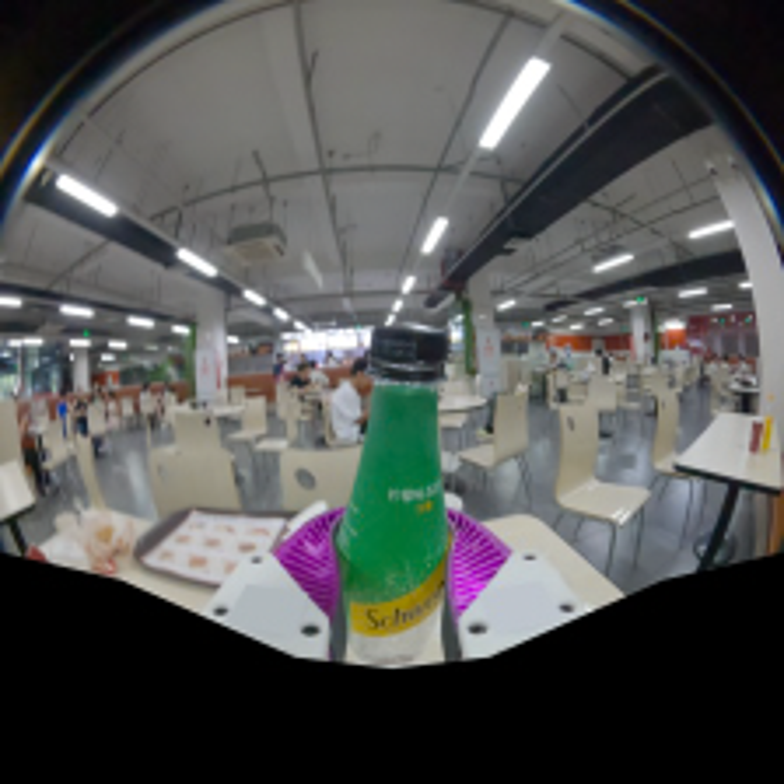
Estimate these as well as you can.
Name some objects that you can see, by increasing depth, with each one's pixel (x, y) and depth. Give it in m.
beige chair: [306, 474]; 0.792 m
beige chair: [582, 495]; 1.136 m
beige chair: [509, 442]; 1.777 m
fluorescent ceiling light: [194, 260]; 3.343 m
ceiling air conditioner: [246, 243]; 3.488 m
fluorescent ceiling light: [432, 239]; 3.756 m

